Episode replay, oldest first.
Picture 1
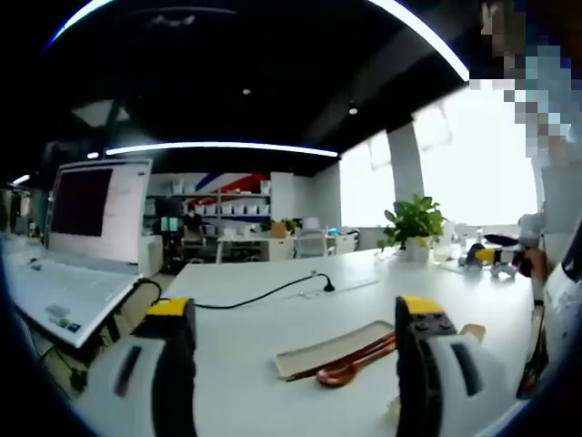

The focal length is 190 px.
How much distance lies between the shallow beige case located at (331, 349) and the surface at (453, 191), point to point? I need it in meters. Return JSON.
{"answer_m": 2.72}
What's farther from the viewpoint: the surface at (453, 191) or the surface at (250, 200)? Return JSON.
{"answer": "surface at (250, 200)"}
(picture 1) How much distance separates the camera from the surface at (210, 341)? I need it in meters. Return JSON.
{"answer_m": 0.27}
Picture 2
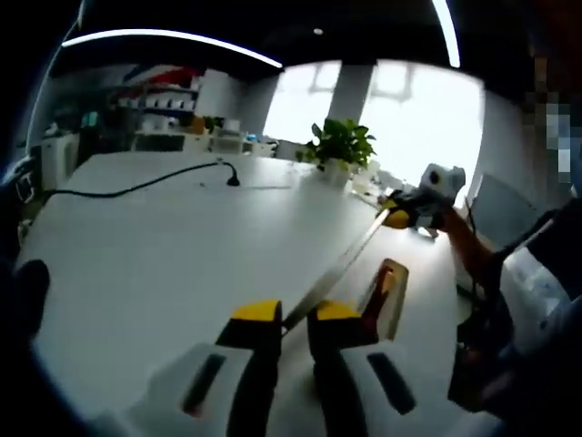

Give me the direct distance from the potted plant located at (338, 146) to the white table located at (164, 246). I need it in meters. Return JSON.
{"answer_m": 0.97}
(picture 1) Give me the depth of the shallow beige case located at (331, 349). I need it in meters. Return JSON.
{"answer_m": 0.27}
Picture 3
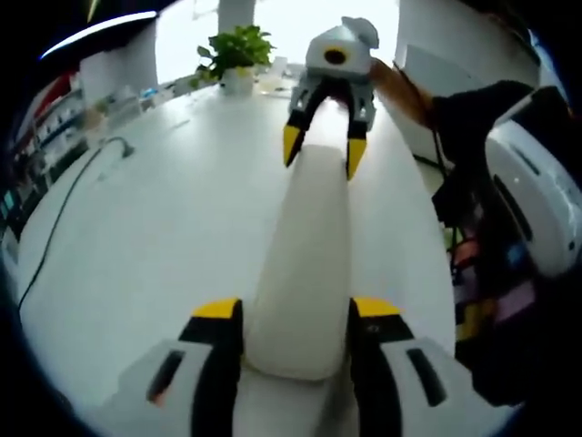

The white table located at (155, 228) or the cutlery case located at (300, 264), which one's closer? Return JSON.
{"answer": "cutlery case"}
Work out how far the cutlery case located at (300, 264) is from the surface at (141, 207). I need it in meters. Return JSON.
{"answer_m": 0.22}
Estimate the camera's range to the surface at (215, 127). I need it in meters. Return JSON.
{"answer_m": 0.37}
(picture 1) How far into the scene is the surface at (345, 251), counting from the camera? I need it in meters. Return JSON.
{"answer_m": 3.41}
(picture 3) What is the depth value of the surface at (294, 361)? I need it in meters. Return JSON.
{"answer_m": 0.08}
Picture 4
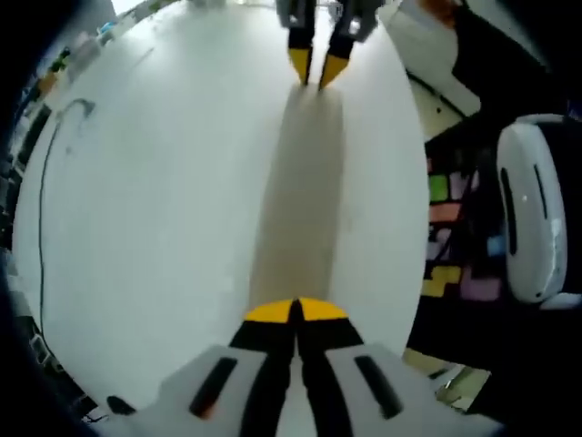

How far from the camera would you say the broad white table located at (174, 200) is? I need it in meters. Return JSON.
{"answer_m": 0.15}
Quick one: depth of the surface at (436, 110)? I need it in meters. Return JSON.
{"answer_m": 1.39}
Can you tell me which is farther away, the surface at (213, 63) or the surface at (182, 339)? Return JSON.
{"answer": "surface at (213, 63)"}
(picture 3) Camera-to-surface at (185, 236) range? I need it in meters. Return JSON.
{"answer_m": 0.17}
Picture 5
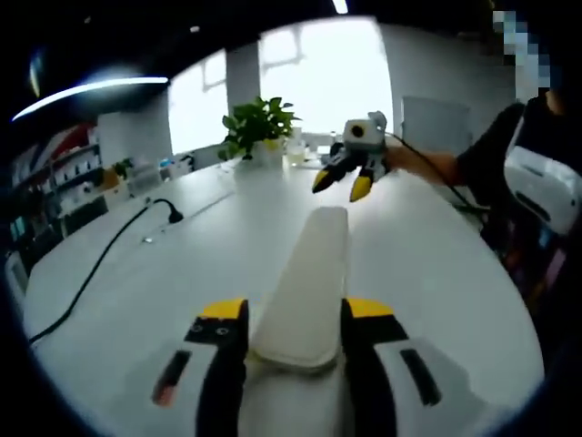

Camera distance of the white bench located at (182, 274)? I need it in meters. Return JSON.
{"answer_m": 0.21}
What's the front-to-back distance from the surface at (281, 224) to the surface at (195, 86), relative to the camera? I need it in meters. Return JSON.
{"answer_m": 2.31}
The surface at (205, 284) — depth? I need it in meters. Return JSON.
{"answer_m": 0.19}
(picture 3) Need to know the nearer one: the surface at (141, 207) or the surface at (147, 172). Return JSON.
{"answer": "surface at (141, 207)"}
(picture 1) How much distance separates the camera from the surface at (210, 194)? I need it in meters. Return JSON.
{"answer_m": 4.65}
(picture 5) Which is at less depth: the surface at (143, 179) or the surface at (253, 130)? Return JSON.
{"answer": "surface at (253, 130)"}
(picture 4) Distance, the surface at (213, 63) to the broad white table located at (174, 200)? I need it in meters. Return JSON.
{"answer_m": 0.23}
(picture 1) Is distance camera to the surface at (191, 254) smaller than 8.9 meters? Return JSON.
{"answer": true}
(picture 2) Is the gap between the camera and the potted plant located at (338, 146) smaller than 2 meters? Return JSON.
{"answer": true}
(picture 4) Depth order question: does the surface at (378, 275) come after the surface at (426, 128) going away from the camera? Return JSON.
{"answer": false}
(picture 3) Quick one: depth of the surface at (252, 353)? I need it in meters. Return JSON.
{"answer_m": 0.08}
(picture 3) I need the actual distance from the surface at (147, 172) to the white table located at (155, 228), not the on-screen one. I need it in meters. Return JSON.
{"answer_m": 0.15}
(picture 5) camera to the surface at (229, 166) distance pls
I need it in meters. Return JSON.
{"answer_m": 1.07}
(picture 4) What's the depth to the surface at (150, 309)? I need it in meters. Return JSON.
{"answer_m": 0.12}
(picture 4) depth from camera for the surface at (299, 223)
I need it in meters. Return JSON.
{"answer_m": 0.14}
